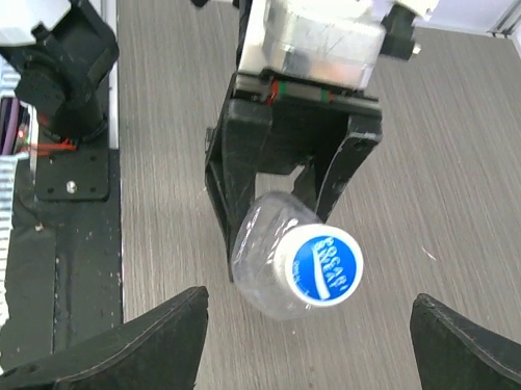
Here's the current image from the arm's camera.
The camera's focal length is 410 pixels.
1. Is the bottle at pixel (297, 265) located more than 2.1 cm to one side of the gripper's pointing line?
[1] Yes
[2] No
[2]
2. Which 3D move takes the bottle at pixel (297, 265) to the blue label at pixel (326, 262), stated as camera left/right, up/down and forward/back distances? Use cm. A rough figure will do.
1 cm right, 0 cm up and 0 cm forward.
